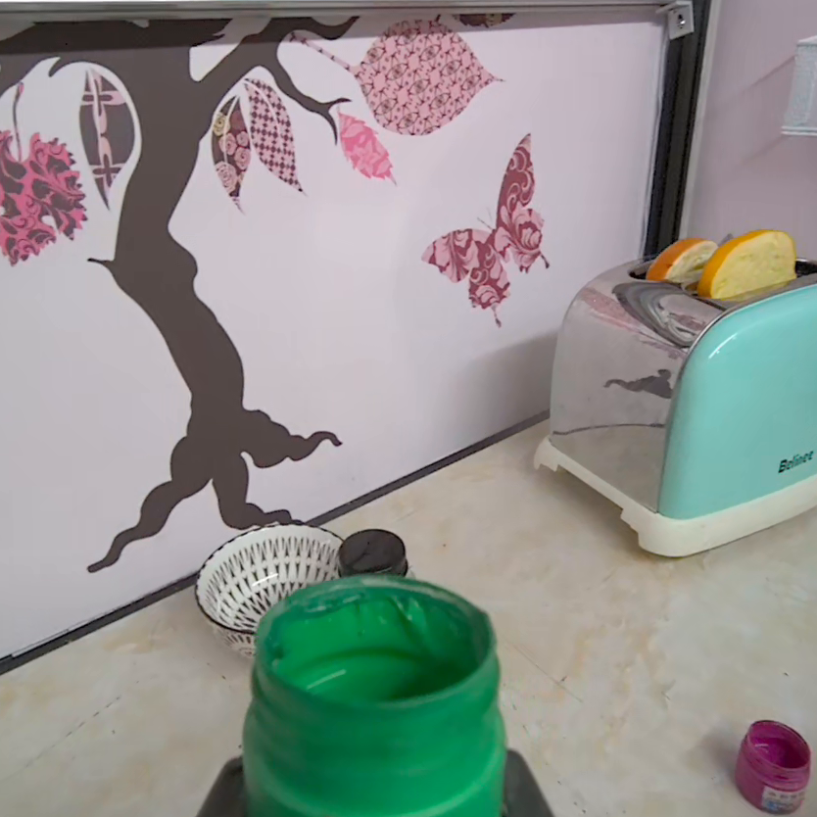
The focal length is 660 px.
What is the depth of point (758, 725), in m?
0.369
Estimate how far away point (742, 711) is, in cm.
41.7
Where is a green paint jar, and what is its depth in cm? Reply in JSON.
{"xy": [376, 727], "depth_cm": 6.8}
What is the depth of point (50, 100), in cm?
43.7
